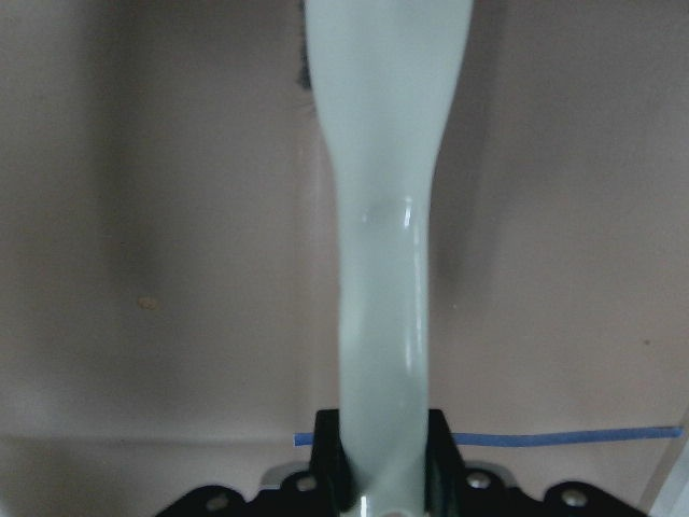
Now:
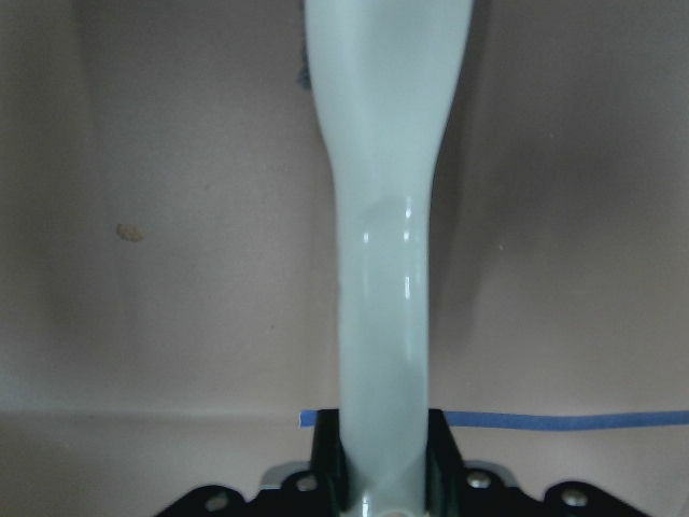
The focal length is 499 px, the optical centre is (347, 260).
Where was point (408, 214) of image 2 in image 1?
moved
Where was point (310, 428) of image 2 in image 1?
[304, 445]
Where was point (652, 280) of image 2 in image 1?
[592, 329]
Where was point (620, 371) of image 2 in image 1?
[569, 401]
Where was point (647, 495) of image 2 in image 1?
hidden
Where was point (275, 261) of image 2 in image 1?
[266, 321]
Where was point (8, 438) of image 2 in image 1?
[55, 458]
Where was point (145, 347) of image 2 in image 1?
[163, 388]
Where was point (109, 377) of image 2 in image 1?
[135, 411]
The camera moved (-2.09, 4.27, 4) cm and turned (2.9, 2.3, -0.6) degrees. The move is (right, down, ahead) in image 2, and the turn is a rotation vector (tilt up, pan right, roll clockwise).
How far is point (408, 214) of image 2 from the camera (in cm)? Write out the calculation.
Same point in image 1: it moved, so can't triangulate
Depth by eye ~ 14.7 cm
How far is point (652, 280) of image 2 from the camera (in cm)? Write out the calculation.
Same point in image 1: (592, 329)
Lens distortion: small
Without the rotation = (592, 329) rotated by (-2.9, -2.3, 0.6) degrees = (569, 356)
Shift in x = 569 - 652 = -83 px
Pixels from centre = 569 - 347 = 222 px
Depth = (focal length * move right - pixels from centre * move ahead) / shift = (499 * (-2.09) - 222 * 4) / (-83) = (-1042.91 - 888) / (-83) = -1930.91 / (-83) = 23.3 cm
